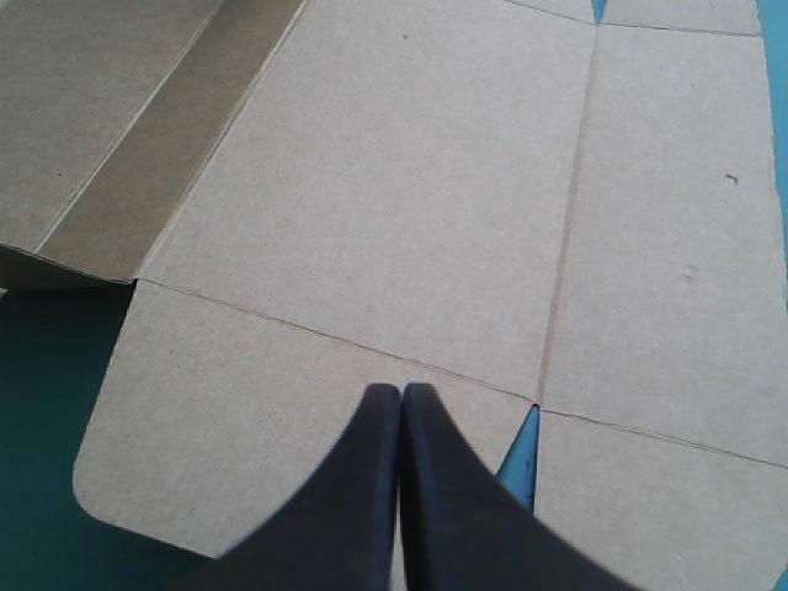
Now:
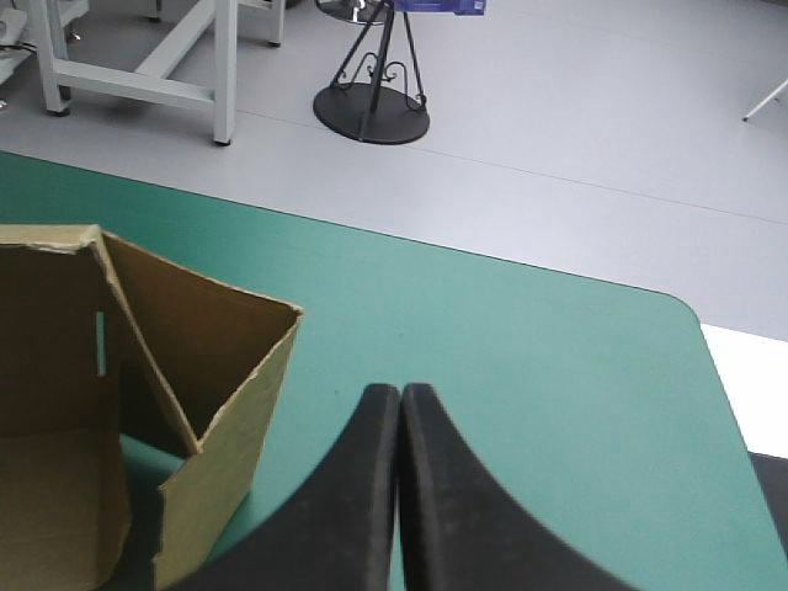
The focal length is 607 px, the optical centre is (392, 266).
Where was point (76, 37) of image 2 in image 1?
out of view
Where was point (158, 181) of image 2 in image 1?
out of view
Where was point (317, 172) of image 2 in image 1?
out of view
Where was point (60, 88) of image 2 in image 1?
out of view
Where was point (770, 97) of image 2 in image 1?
out of view
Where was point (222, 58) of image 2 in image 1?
out of view
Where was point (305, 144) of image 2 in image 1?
out of view
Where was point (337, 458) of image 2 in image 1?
on the gripper
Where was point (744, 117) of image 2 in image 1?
out of view
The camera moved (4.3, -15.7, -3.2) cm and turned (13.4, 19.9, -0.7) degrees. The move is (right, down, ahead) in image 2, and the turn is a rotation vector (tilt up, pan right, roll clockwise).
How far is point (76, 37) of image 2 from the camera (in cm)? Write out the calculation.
In image 1: out of view, so can't triangulate
Estimated depth ≈ 248.6 cm
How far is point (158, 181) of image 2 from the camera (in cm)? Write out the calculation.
In image 1: out of view, so can't triangulate
Estimated depth ≈ 195.0 cm
